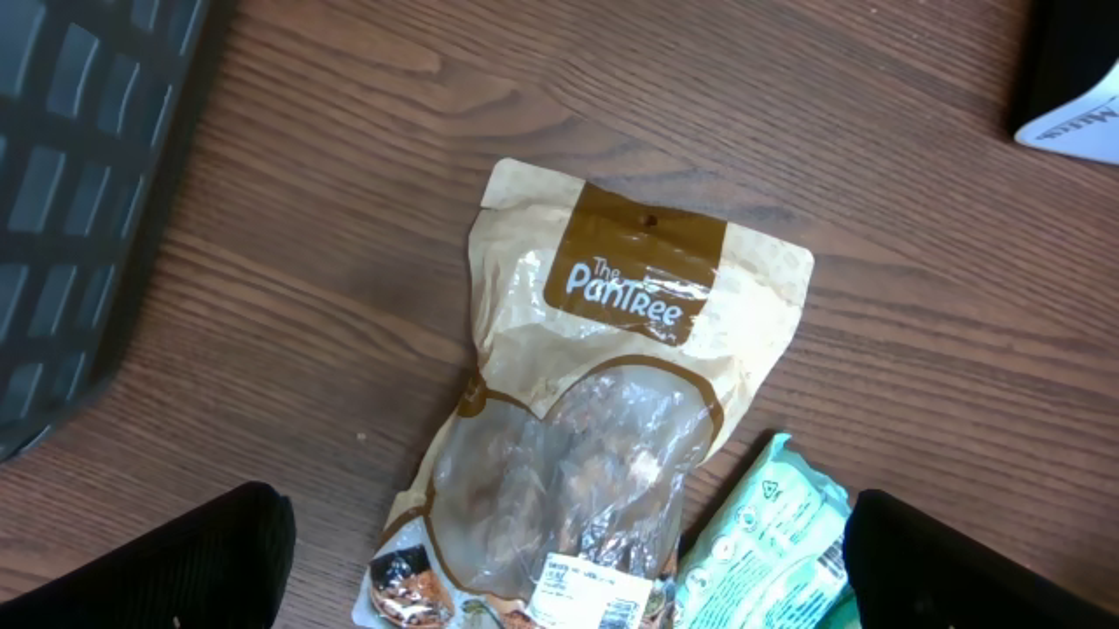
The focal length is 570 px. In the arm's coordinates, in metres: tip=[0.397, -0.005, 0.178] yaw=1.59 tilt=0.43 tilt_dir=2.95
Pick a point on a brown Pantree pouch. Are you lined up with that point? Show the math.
Brown Pantree pouch: at (639, 297)
Spot straight below the gripper: (526, 382)
Error right in the image ~ 0.050 m
Error up in the image ~ 0.036 m
Image right, in the arm's axes = (cos(yaw), sin(yaw)) = (cos(1.59), sin(1.59)) = (-0.019, 1.000)
Image up, in the arm's axes = (-sin(yaw), cos(yaw)) = (-1.000, -0.019)
Move = error right * image right + error up * image up = 0.050 * (-0.019, 1.000) + 0.036 * (-1.000, -0.019) = (-0.037, 0.049) m
Goal = tip + move = (0.397, -0.005) + (-0.037, 0.049) = (0.360, 0.044) m
Length of the move = sqrt((-0.037)**2 + 0.049**2) = 0.061 m
Lined up (within 0.02 m)? 0.061 >= 0.02, so no
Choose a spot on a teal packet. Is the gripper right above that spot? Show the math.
Teal packet: at (763, 575)
Spot straight below the gripper: (526, 382)
Error right in the image ~ 0.113 m
Error up in the image ~ -0.096 m
Image right, in the arm's axes = (cos(yaw), sin(yaw)) = (cos(1.59), sin(1.59)) = (-0.019, 1.000)
Image up, in the arm's axes = (-sin(yaw), cos(yaw)) = (-1.000, -0.019)
Move = error right * image right + error up * image up = 0.113 * (-0.019, 1.000) + (-0.096) * (-1.000, -0.019) = (0.094, 0.115) m
Goal = tip + move = (0.397, -0.005) + (0.094, 0.115) = (0.491, 0.110) m
Length of the move = sqrt(0.094**2 + 0.115**2) = 0.149 m
Lined up (within 0.02 m)? 0.149 >= 0.02, so no
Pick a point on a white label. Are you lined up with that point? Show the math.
White label: at (588, 594)
Spot straight below the gripper: (526, 382)
Error right in the image ~ 0.027 m
Error up in the image ~ -0.095 m
Image right, in the arm's axes = (cos(yaw), sin(yaw)) = (cos(1.59), sin(1.59)) = (-0.019, 1.000)
Image up, in the arm's axes = (-sin(yaw), cos(yaw)) = (-1.000, -0.019)
Move = error right * image right + error up * image up = 0.027 * (-0.019, 1.000) + (-0.095) * (-1.000, -0.019) = (0.094, 0.029) m
Goal = tip + move = (0.397, -0.005) + (0.094, 0.029) = (0.491, 0.024) m
Length of the move = sqrt(0.094**2 + 0.029**2) = 0.098 m
Lined up (within 0.02 m)? 0.098 >= 0.02, so no
